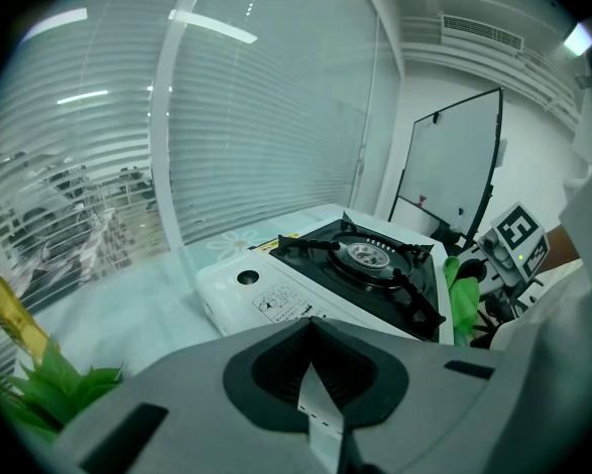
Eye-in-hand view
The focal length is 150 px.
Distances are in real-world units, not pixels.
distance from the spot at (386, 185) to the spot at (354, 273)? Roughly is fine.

roughly 204 cm

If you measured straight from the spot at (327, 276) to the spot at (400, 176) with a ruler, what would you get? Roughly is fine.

roughly 199 cm

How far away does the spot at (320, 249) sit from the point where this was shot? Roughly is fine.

roughly 22 cm

